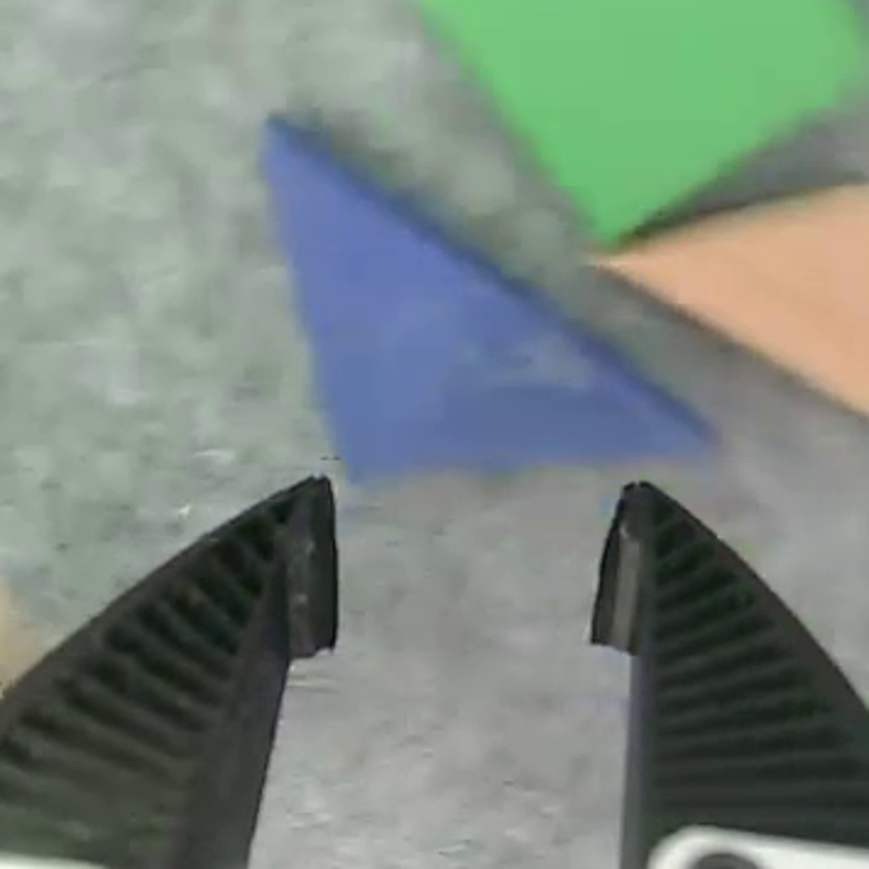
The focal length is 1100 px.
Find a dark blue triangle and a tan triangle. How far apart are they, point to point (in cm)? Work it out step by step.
Dark blue triangle: pixel (441, 346), depth ≈ 14.2 cm
Tan triangle: pixel (809, 297), depth ≈ 13.3 cm
Gap in the image plane ≈ 4.4 cm
Depth gap = 14.2 − 13.3 = 0.9 cm
Total distance = √(gap in the image plane² + depth gap²) = √(4.4² + 0.9²) = 4.5 cm
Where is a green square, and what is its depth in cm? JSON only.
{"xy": [649, 1], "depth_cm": 11.8}
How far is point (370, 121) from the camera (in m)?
0.133
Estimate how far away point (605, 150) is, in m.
0.125
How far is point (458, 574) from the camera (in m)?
0.165
